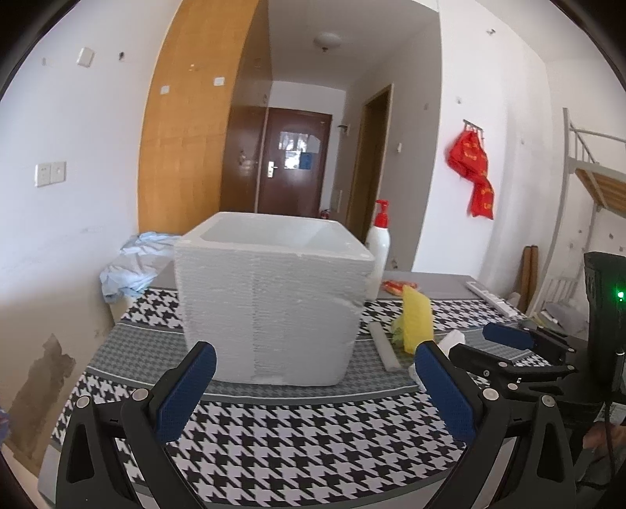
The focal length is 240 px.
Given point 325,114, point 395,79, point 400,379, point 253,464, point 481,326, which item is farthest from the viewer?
point 325,114

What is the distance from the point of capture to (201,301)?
0.197 m

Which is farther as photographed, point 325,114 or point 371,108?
point 325,114

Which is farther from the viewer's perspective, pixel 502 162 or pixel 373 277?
pixel 502 162

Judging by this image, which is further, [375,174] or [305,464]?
[375,174]

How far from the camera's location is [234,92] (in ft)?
3.567

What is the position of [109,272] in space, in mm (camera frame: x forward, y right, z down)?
(879, -1023, -2)

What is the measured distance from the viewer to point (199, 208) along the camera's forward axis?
1303mm

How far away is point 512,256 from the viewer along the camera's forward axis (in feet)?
5.510

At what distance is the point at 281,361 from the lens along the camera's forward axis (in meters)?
0.240

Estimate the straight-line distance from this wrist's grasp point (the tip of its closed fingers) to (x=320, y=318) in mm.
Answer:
94

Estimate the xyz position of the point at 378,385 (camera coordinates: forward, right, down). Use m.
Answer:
(0.274, 0.081, 0.142)

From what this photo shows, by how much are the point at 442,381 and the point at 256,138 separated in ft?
10.222

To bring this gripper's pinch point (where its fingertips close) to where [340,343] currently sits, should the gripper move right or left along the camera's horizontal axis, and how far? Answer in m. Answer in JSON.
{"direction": "right", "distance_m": 0.026}

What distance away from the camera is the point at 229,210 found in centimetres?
166.3

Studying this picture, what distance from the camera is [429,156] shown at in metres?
1.318

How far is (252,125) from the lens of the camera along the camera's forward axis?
203.6cm

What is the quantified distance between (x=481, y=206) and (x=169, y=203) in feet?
6.730

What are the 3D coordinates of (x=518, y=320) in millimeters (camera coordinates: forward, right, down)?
(459, 539, 125)

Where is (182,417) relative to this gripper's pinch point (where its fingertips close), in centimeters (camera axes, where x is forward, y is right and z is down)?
(-6.3, -4.9, 1.9)

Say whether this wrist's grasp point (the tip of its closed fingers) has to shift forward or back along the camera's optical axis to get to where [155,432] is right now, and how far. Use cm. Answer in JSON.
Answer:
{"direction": "back", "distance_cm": 8.0}

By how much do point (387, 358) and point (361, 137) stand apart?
2840 mm

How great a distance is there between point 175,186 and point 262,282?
1.399 m

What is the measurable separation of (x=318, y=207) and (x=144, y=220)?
9.831 ft

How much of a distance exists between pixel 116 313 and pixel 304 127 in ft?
11.821

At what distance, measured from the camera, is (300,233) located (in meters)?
0.353

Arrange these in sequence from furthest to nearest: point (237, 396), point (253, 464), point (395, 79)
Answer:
point (395, 79), point (237, 396), point (253, 464)
